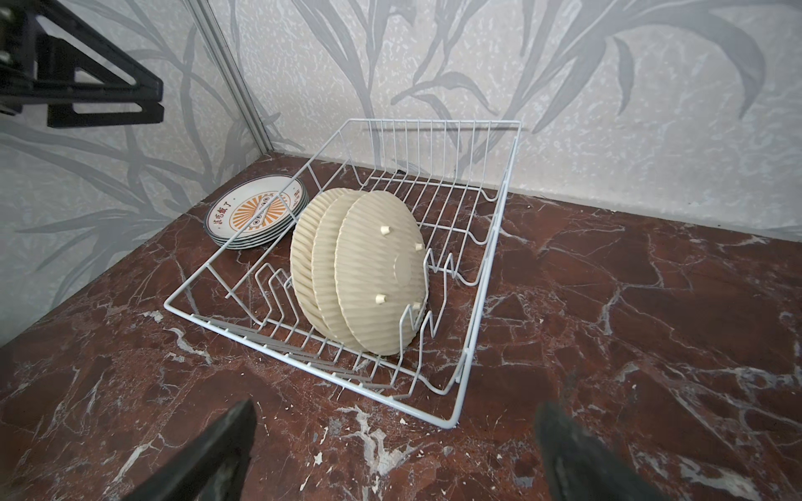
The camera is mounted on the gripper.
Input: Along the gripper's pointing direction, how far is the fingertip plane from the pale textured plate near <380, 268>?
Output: 202 mm
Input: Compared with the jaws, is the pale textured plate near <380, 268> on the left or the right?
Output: Left
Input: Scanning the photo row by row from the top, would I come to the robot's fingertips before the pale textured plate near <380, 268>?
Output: No
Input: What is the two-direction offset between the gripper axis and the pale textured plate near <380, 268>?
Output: Left 15 mm / down 62 mm
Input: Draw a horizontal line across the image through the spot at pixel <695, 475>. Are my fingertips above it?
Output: Yes
